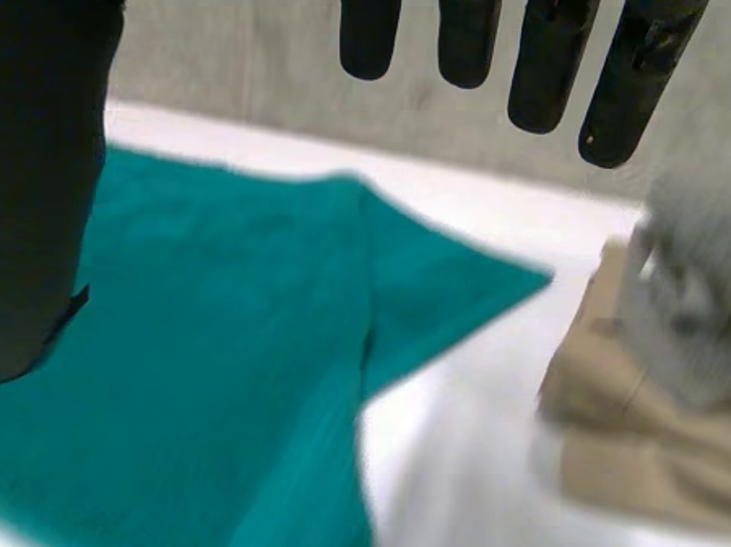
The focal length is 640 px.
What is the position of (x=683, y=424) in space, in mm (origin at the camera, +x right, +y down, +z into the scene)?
(131, 62, 265)

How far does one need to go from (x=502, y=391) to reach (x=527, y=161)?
394mm

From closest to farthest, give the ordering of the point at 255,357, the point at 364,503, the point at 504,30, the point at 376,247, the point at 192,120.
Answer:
the point at 364,503, the point at 255,357, the point at 376,247, the point at 504,30, the point at 192,120

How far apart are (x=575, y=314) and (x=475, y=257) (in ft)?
0.310

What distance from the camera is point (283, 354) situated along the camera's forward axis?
34.4cm

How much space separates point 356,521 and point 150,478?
8.7cm

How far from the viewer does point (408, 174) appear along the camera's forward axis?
2.178 feet

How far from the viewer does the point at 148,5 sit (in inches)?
29.19

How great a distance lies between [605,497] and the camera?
0.875 feet

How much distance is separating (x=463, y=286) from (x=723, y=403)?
196 millimetres

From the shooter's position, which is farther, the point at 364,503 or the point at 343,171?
the point at 343,171

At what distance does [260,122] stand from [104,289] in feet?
1.418

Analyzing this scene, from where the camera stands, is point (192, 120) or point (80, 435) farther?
point (192, 120)

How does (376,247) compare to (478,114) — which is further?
(478,114)

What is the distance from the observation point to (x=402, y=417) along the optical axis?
31.2cm

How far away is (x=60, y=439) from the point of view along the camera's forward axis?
10.74 inches

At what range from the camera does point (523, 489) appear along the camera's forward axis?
27.8 cm

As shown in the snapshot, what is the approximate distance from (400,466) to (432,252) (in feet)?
0.720

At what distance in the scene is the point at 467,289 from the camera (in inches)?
17.05

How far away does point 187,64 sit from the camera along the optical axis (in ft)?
2.481

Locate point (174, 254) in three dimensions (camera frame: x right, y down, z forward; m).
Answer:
(-0.129, -0.013, 0.429)

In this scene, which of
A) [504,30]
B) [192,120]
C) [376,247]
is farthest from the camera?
[192,120]

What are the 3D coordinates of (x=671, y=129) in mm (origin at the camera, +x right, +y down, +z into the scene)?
(293, -138, 620)
